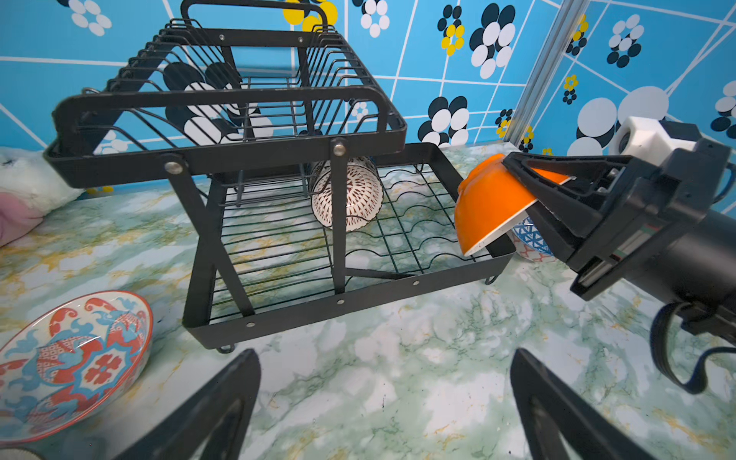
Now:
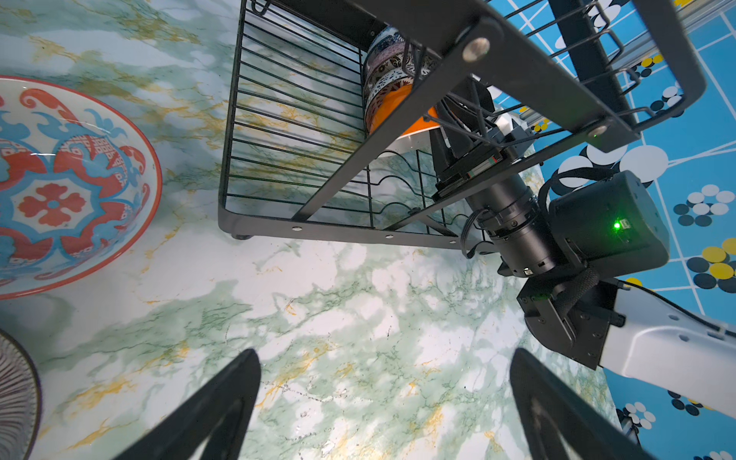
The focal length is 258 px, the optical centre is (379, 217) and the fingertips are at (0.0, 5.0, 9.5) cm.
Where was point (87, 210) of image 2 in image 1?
[121, 366]
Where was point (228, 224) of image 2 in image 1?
[203, 340]
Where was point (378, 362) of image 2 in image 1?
[376, 441]
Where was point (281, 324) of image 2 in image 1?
[265, 421]
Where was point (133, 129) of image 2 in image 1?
[139, 299]
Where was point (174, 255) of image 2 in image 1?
[178, 382]
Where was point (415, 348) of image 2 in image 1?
[421, 413]
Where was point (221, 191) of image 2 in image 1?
[201, 318]
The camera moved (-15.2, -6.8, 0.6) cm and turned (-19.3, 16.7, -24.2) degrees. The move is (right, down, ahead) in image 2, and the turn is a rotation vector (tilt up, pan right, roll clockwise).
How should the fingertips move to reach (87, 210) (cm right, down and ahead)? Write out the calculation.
Same point in image 1: (121, 366)
Lens distortion: small
Without the rotation = (121, 366) rotated by (19.3, -16.7, 24.2) degrees = (-106, 134)
Shift in x = -106 − 87 = -193 px
Pixels from centre = -106 − 379 = -485 px
Depth = (focal length × move right − pixels from centre × move ahead) / shift = (258 × (-15.2) − (-485) × 0.6) / (-193) = (-3921.6 − (-291)) / (-193) = -3630.6 / (-193) = 18.8 cm
Right of the camera ≈ -21.4 cm
Down from the camera ≈ -0.4 cm
From the fingertips = (right, down, depth) − fingertips = (-21.4, -0.4, 18.8) − (0.0, 5.0, 9.5) = (-21.4, -5.4, 9.3) cm
If I closed now, would that point be between the fingertips? no
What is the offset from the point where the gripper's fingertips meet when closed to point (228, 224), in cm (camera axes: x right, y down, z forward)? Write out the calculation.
Same point in image 1: (203, 340)
Lens distortion: small
Without the rotation = (203, 340) rotated by (19.3, -16.7, 24.2) degrees = (50, 150)
Shift in x = 50 − 228 = -178 px
Pixels from centre = 50 − 379 = -329 px
Depth = (focal length × move right − pixels from centre × move ahead) / shift = (258 × (-15.2) − (-329) × 0.6) / (-178) = (-3921.6 − (-197.4)) / (-178) = -3724.2 / (-178) = 20.9 cm
Right of the camera = (x − centre x) × depth / focal length = (228 − 379) × 20.9 / 258 = -12.2 cm
Down from the camera = (y − centre y) × depth / focal length = (224 − 217) × 20.9 / 258 = 0.6 cm
From the fingertips = (right, down, depth) − fingertips = (-12.2, 0.6, 20.9) − (0.0, 5.0, 9.5) = (-12.2, -4.4, 11.4) cm
If I closed now, would that point be between the fingertips? no
